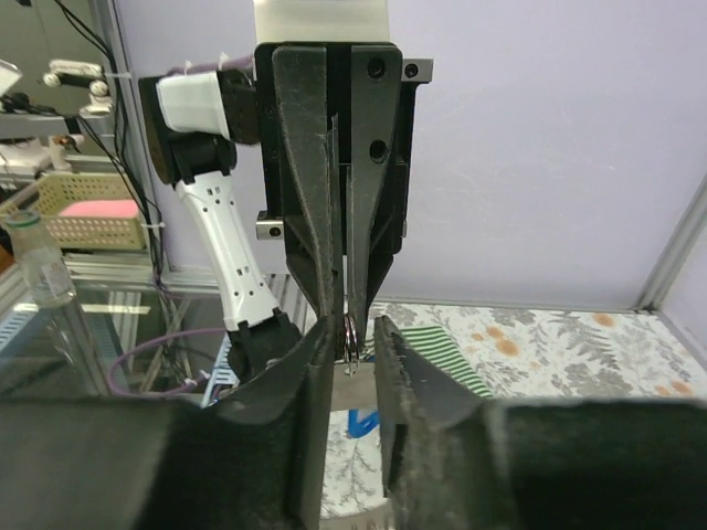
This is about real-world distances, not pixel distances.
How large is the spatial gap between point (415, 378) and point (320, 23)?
0.492 ft

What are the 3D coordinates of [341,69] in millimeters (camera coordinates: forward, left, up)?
(177, 6, 83)

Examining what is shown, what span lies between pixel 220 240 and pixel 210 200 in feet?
0.161

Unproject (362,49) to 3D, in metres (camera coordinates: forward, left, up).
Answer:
(0.170, -0.002, 0.087)

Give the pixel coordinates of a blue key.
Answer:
(359, 423)

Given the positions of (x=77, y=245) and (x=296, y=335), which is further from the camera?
(x=77, y=245)

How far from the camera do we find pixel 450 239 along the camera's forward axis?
2.785ft

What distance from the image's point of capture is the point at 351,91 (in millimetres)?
173

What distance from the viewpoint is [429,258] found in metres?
0.874

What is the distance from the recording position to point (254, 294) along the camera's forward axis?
1.780 feet

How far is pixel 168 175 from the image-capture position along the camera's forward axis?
1.656ft

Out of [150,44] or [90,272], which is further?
[90,272]

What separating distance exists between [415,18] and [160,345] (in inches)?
25.47

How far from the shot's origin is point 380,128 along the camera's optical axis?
176mm

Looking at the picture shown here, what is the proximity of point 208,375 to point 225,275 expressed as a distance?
0.703ft

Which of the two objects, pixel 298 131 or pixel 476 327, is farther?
pixel 476 327

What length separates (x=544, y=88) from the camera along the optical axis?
2.267 feet

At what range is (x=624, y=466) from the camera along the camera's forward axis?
31 mm
